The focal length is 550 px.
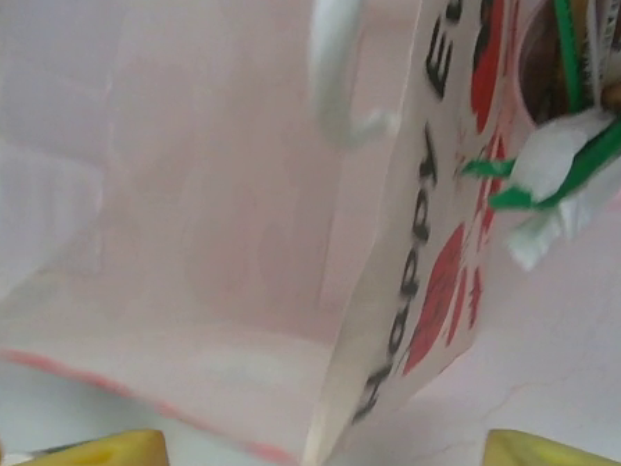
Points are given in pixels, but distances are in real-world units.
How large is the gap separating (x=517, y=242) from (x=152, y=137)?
0.492 ft

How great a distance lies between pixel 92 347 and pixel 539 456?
140 mm

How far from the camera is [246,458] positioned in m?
0.40

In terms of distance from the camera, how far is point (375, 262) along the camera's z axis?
0.11 m

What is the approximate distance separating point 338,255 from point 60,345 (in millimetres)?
246

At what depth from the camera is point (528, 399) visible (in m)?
0.33

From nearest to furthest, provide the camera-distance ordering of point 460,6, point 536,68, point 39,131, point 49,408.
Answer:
point 460,6 → point 39,131 → point 536,68 → point 49,408

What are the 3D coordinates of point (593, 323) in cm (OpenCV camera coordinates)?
(16.8, 5.3, 31.7)

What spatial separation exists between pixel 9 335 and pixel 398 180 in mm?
125

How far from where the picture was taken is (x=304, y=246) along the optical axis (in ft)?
1.25

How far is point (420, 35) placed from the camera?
0.11 meters

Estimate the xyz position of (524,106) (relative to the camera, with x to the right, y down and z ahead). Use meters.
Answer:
(0.093, -0.055, 0.237)

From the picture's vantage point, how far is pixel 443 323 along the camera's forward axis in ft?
0.66

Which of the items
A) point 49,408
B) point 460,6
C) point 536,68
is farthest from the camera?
point 49,408

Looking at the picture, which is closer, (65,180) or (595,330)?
(65,180)

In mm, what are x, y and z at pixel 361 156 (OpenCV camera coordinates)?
(37, -54, 391)

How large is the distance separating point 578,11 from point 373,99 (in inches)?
6.76

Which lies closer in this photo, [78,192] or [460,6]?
[460,6]

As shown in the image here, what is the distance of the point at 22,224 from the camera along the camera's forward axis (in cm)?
17.4

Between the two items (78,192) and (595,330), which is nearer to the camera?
(78,192)

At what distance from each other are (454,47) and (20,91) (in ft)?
0.43

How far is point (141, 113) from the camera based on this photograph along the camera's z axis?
222mm

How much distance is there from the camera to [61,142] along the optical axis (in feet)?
0.61
